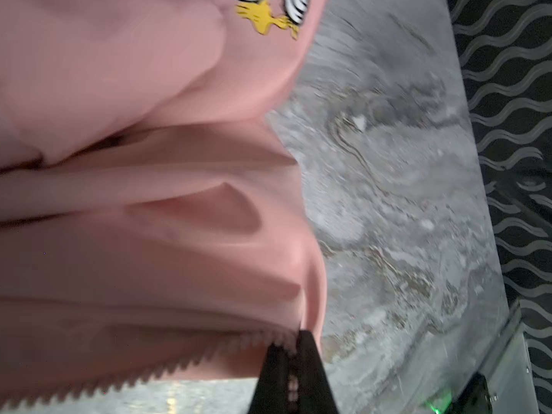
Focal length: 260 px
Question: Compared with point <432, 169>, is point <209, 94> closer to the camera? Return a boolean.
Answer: True

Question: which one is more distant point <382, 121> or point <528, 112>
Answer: point <528, 112>

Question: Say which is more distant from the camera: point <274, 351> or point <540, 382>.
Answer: point <540, 382>

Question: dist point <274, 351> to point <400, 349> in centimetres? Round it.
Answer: 30

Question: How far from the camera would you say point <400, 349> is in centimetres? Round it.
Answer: 31

